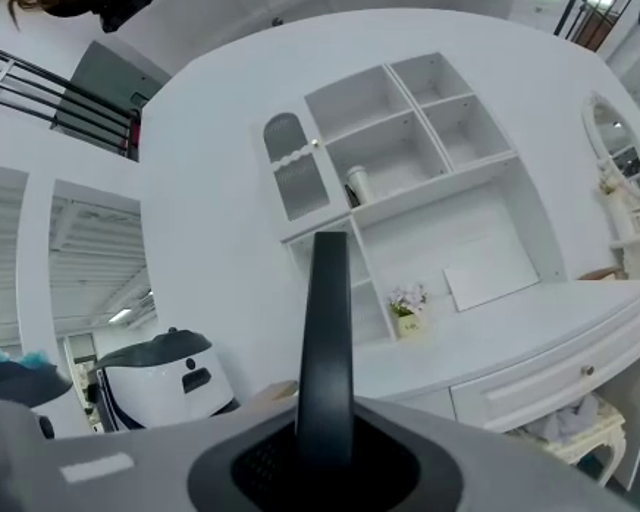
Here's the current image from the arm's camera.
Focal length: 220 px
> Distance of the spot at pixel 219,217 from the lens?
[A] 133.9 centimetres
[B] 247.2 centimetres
A
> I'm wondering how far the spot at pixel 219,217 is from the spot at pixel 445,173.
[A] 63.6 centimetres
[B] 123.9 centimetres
B
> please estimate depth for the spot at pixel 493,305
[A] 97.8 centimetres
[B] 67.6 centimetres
B
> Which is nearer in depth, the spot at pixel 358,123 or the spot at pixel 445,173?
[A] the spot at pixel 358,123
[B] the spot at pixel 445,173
B
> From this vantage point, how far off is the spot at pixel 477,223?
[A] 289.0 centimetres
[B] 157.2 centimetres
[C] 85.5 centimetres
C
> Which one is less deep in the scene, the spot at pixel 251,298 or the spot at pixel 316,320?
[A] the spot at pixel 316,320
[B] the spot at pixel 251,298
A
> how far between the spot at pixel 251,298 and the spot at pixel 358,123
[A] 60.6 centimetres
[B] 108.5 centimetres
B
